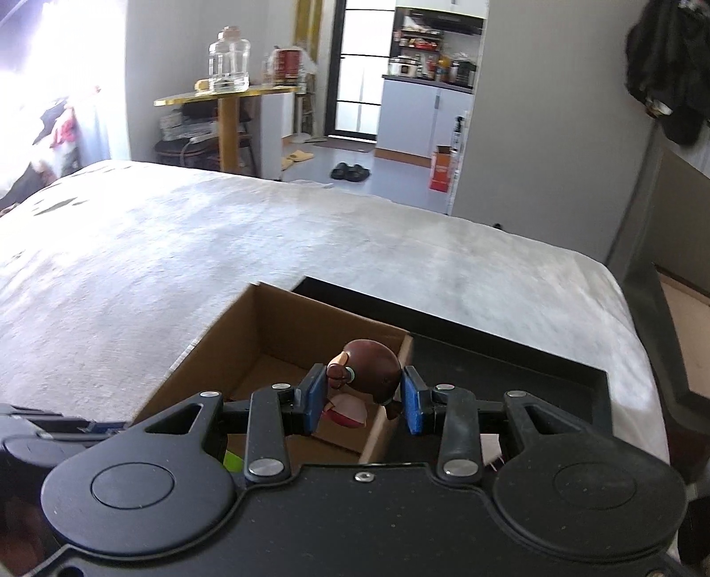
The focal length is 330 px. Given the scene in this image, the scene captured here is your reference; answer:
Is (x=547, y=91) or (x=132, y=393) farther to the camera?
(x=547, y=91)

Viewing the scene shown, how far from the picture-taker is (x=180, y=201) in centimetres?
65.5

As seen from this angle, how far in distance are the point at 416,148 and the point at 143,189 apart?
221.9 cm

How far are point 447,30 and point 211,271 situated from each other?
2.910 metres

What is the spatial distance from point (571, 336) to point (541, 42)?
4.270 ft

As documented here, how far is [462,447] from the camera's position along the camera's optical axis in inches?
2.45

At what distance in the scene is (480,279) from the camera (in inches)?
19.89

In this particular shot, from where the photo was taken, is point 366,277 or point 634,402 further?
point 366,277

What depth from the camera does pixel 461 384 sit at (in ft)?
1.057

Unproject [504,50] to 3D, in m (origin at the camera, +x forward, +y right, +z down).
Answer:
(1.027, 0.587, -1.009)

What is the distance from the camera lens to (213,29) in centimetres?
123.5

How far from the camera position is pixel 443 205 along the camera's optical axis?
1.872 metres

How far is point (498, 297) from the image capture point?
1.535 ft

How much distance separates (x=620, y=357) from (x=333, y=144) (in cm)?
294.6

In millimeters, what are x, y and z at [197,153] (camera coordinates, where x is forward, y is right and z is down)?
(1244, -748, -610)

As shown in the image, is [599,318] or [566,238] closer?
[599,318]

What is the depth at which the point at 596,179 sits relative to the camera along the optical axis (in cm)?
117.2

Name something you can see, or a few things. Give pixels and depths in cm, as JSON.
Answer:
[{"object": "brown-haired toy figurine", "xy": [368, 371], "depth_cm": 12.0}, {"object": "black tray", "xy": [510, 369], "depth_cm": 33.9}]
